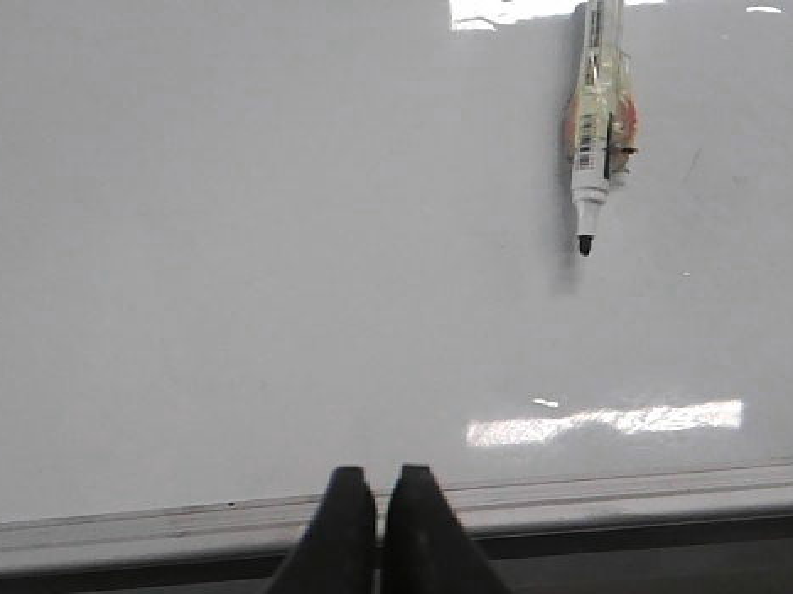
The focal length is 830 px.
Query: Which side of the image has the marker located at (x=599, y=95) in it, left or right? Answer in JSON.
Result: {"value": "right"}
Query: In a left-right flipped copy of this image, is the marker located at (x=599, y=95) to the right or left of the gripper? Answer in JSON.
Result: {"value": "left"}
Query: Which direction of camera yaw, left or right, would take the whiteboard located at (x=178, y=205) farther from the middle of the image? Answer in JSON.
Result: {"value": "right"}
